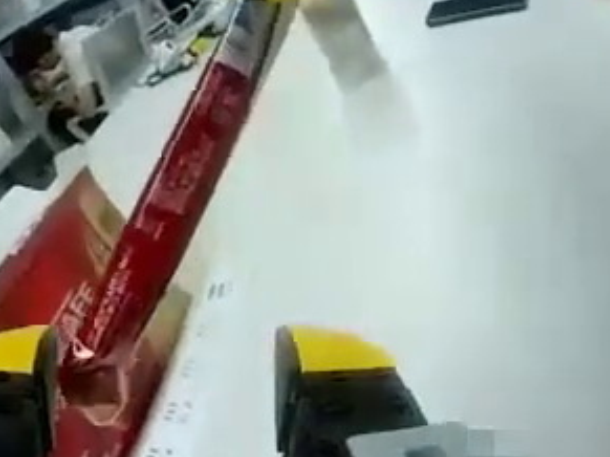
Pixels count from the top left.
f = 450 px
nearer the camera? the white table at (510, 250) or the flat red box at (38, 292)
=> the flat red box
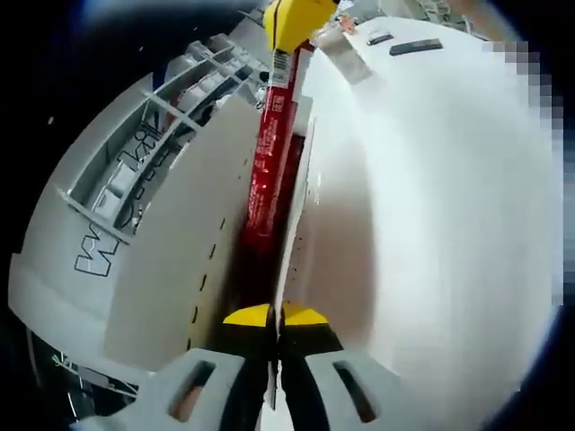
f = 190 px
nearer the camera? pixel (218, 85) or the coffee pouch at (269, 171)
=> the coffee pouch at (269, 171)
